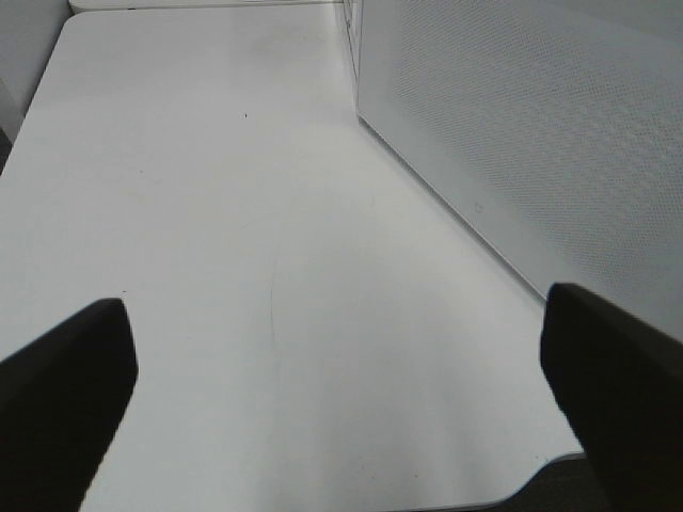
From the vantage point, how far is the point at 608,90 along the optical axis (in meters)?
0.289

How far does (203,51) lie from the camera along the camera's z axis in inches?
24.89

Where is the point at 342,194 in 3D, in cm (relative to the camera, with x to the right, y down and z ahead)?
(0.2, -3.5, 47.8)

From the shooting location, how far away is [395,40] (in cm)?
44.2

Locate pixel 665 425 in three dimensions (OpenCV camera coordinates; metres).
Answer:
(0.051, 0.030, 0.083)

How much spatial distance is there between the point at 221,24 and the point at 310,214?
0.349m

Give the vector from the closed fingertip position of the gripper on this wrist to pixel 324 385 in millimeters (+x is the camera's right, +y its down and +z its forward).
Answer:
(-10, 72, 237)

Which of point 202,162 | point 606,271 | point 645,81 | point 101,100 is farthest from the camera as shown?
point 101,100

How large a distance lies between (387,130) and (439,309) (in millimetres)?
194

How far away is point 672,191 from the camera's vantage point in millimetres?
278

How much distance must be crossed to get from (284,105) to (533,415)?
0.384 m

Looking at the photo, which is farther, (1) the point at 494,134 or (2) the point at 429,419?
(1) the point at 494,134

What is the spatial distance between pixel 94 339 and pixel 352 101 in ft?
1.628

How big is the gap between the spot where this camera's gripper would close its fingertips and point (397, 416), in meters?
0.244

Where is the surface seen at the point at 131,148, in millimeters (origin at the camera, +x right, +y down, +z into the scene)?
(-203, -82, 518)

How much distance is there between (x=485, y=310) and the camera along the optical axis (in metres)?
0.398

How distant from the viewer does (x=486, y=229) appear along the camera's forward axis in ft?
1.439

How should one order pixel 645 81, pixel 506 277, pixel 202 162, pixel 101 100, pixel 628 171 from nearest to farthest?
pixel 645 81 < pixel 628 171 < pixel 506 277 < pixel 202 162 < pixel 101 100

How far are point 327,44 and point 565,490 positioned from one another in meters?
0.524

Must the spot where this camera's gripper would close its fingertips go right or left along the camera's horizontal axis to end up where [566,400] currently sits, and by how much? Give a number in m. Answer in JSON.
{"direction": "right", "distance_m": 0.049}

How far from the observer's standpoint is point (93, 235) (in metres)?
0.446

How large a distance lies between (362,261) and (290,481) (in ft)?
0.568

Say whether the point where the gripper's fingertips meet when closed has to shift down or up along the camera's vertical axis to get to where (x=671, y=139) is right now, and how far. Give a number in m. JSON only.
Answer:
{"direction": "up", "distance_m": 0.079}

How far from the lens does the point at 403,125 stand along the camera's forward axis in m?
0.479

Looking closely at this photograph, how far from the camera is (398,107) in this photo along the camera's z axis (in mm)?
477

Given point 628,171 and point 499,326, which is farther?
point 499,326
